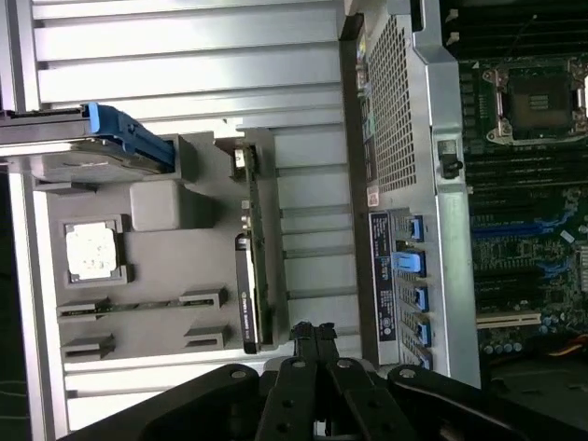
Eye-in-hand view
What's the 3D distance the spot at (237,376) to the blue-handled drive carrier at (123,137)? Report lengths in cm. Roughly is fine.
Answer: 17
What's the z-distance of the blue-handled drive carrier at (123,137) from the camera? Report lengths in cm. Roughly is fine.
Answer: 21
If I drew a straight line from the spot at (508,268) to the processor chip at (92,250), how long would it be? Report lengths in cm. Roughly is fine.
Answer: 38
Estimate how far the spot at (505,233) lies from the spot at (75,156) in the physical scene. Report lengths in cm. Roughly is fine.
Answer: 35
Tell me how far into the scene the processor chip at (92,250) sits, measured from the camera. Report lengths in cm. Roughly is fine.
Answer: 33
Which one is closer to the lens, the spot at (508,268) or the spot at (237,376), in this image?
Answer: spot at (237,376)
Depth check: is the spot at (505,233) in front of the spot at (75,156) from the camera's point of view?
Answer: No
